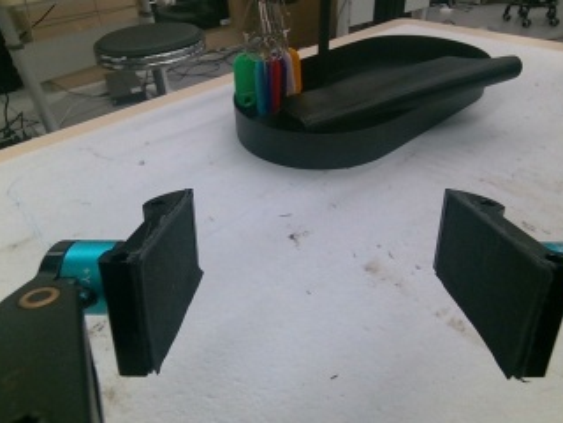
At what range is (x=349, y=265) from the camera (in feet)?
0.712

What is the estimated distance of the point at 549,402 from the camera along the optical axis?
15.3cm

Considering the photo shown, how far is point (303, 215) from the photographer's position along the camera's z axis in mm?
252

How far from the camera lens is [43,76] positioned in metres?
1.564

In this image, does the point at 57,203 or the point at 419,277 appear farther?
the point at 57,203

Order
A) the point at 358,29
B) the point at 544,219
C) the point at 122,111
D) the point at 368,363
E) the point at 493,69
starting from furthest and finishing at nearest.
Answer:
1. the point at 358,29
2. the point at 122,111
3. the point at 493,69
4. the point at 544,219
5. the point at 368,363

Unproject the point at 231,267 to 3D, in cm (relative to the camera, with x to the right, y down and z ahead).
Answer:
(-2.9, 3.2, 22.0)

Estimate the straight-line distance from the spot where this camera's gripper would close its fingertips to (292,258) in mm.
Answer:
112

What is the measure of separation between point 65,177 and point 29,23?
5.282 feet

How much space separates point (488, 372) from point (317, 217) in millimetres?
127

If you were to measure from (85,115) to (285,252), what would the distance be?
81.65 inches

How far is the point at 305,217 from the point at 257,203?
0.036 metres

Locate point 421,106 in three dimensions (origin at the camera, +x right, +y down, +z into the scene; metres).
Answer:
(0.113, -0.084, 0.306)

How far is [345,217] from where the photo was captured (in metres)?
0.249

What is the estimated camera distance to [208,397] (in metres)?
0.161

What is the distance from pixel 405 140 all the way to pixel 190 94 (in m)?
0.284

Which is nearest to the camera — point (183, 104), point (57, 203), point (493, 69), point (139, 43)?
point (57, 203)

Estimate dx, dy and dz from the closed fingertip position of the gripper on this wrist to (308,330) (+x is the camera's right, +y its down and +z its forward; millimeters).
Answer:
(3, 50, 71)

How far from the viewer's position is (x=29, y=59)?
1.502 metres

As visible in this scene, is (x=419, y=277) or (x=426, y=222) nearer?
(x=419, y=277)

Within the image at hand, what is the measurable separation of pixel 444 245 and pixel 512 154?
9.48 inches

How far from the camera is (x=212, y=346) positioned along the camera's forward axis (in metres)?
0.181

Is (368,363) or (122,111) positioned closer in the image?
(368,363)

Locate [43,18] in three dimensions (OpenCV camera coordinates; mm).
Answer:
(-952, -769, 1517)

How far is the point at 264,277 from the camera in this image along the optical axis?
0.696 feet

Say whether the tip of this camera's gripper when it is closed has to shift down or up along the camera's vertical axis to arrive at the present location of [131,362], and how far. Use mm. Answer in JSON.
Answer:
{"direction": "down", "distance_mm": 23}

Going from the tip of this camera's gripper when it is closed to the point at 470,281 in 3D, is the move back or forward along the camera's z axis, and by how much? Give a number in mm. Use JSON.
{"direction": "back", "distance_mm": 21}
